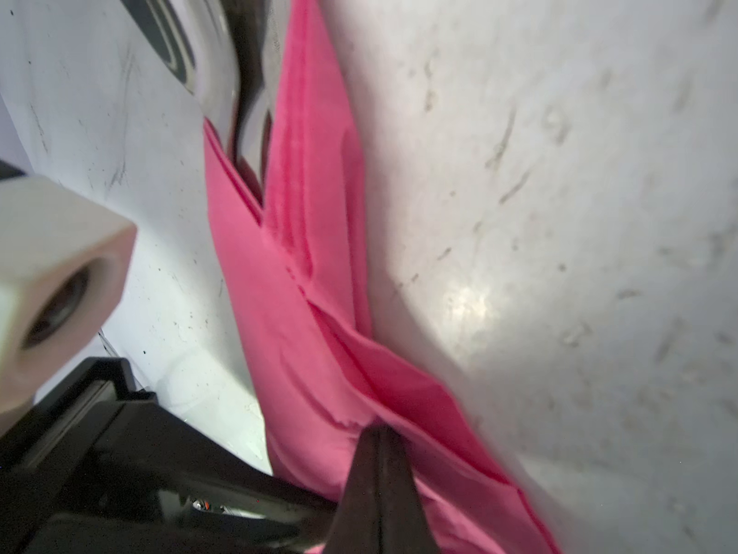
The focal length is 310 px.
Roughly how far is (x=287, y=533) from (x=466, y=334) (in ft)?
0.322

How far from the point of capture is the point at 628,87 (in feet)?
0.127

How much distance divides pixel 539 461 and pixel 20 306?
96 mm

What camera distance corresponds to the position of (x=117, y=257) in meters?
0.068

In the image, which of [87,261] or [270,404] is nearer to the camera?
[87,261]

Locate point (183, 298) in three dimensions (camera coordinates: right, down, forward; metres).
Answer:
(-0.107, 0.011, 0.184)

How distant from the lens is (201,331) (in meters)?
0.182

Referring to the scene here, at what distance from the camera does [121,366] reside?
4.96 inches

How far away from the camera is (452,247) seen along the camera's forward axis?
0.062 meters

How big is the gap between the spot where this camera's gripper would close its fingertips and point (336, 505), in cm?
3.2

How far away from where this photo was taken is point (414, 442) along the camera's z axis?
0.265ft

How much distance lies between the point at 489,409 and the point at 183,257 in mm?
156

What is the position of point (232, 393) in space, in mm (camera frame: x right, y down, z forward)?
(-79, 63, 184)

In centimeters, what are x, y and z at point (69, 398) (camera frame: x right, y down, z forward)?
(-10.3, 3.9, 11.1)

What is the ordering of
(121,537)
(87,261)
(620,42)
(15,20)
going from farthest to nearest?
(15,20), (121,537), (87,261), (620,42)

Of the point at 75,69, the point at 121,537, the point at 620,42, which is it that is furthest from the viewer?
the point at 75,69

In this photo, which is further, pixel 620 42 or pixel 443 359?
pixel 443 359

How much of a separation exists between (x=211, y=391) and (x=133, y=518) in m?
0.109

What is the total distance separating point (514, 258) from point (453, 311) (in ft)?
0.058

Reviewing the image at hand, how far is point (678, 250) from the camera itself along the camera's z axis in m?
0.041

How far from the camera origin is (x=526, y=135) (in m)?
0.047

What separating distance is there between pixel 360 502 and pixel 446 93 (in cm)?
7.7

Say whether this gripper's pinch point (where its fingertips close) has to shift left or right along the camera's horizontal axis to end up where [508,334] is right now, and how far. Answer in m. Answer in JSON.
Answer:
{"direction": "right", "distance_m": 0.026}

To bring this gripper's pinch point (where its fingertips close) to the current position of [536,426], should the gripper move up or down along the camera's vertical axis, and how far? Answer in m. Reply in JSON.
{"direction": "up", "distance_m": 0.019}

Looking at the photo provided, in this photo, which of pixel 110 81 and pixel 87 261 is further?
pixel 110 81

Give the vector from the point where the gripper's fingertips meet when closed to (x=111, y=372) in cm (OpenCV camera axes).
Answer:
(-10.2, -1.3, 2.9)

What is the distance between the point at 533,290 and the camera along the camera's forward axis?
55 mm
